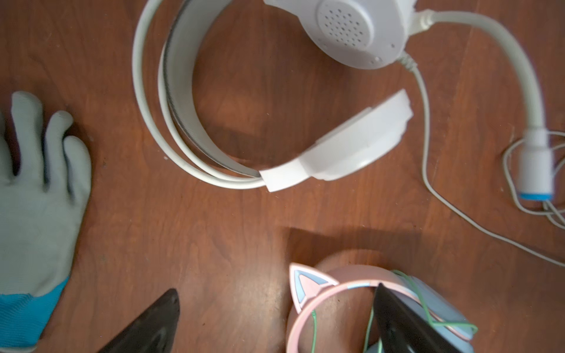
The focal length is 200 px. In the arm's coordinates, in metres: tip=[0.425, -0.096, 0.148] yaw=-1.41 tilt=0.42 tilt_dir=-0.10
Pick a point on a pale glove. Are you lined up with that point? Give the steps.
Pale glove: at (44, 196)
Where the gripper would land: (262, 222)
Gap right in the picture ≈ -0.204 m
Gap up in the picture ≈ 0.034 m
Picture right, in the arm's axes = (cos(yaw), sin(yaw)) = (cos(-1.41), sin(-1.41)) = (0.160, -0.987)
Picture up, in the arm's axes = (-sin(yaw), cos(yaw)) = (0.987, 0.160)
Move = gap right × picture right + gap up × picture up = -0.204 × (0.160, -0.987) + 0.034 × (0.987, 0.160) = (0.001, 0.207) m
New position = tip + move = (0.425, -0.096) + (0.001, 0.207) = (0.426, 0.111) m
Distance to move = √(0.001² + 0.207²) = 0.207 m
Lined up (within 0.02 m)? 0.207 ≥ 0.02, so no
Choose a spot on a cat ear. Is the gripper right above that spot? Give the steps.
Cat ear: at (309, 281)
Where the gripper would land: (262, 222)
Gap right in the picture ≈ 0.046 m
Gap up in the picture ≈ -0.051 m
Picture right, in the arm's axes = (cos(yaw), sin(yaw)) = (cos(-1.41), sin(-1.41)) = (0.160, -0.987)
Picture up, in the arm's axes = (-sin(yaw), cos(yaw)) = (0.987, 0.160)
Move = gap right × picture right + gap up × picture up = 0.046 × (0.160, -0.987) + (-0.051) × (0.987, 0.160) = (-0.043, -0.054) m
New position = tip + move = (0.425, -0.096) + (-0.043, -0.054) = (0.382, -0.150) m
Distance to move = √((-0.043)² + (-0.054)²) = 0.069 m
Lined up (within 0.02 m)? 0.069 ≥ 0.02, so no
